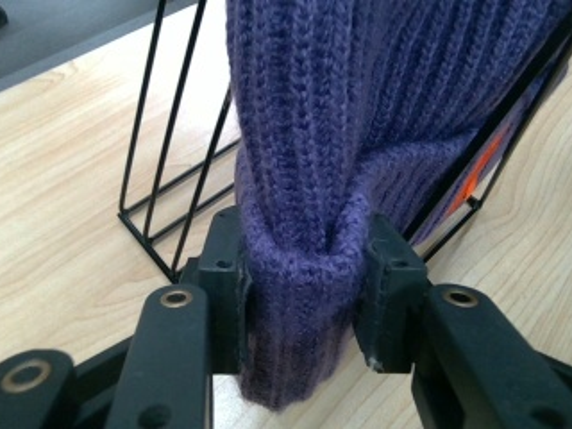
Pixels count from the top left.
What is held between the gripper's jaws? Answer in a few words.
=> A purple ribbed knit item
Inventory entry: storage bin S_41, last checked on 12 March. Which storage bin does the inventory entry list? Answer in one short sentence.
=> The entry lists storage bin S_41.
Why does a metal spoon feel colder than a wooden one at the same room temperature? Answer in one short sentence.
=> Metal conducts heat away from your hand faster than wood does.
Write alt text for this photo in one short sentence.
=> A black gripper pinches a purple knit item beside a black wire frame on a light wood-grain surface.
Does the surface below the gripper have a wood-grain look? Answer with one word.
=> Yes
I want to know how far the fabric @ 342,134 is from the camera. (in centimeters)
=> 7.2 centimeters
